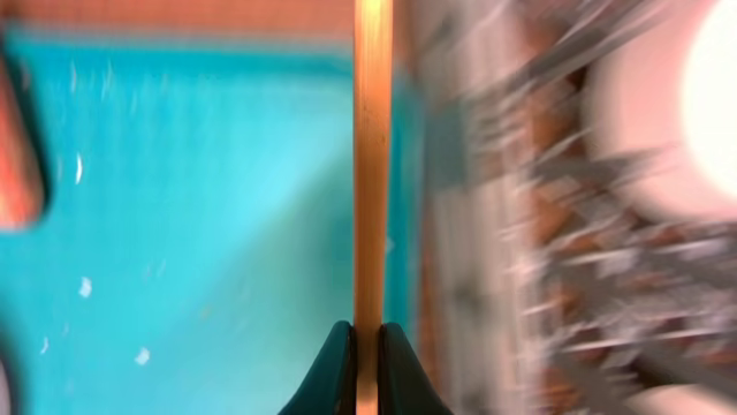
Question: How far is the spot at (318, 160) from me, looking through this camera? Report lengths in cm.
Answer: About 21.6cm.

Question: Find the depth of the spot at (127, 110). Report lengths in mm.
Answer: Maybe 209mm.

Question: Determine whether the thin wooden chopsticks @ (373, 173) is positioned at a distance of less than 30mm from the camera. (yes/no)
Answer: No.

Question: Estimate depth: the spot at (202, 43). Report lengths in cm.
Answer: Close to 19.8cm.

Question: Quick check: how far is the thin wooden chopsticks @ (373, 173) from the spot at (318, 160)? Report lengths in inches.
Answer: My estimate is 6.0in.

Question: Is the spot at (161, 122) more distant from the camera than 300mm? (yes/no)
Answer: No.

